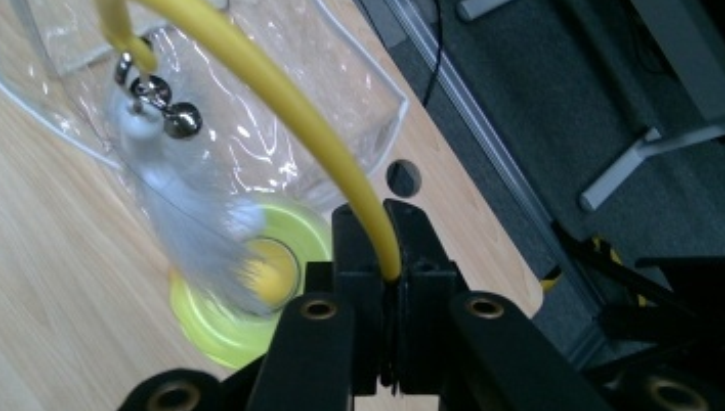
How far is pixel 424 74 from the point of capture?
1471 millimetres

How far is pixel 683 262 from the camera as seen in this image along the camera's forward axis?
1327 millimetres

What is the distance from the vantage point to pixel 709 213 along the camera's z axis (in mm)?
1901

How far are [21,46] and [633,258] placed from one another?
1.881 meters

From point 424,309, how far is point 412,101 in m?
0.531

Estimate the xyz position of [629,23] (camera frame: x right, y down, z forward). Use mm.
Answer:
(1108, -758, 1894)

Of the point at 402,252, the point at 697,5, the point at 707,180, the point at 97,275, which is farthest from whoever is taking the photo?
the point at 707,180

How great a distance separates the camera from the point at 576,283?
1545mm

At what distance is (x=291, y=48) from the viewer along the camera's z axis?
526 mm

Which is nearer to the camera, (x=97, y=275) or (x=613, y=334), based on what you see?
(x=97, y=275)

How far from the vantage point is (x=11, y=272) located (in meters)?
0.379

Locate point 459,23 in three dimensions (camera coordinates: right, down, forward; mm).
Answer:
(333, -628, 1545)

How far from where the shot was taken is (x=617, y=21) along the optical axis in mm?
1866

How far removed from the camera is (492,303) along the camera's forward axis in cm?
7.3

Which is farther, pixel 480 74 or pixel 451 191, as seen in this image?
pixel 480 74

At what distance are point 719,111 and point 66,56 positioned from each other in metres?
1.823

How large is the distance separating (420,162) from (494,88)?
3.640ft
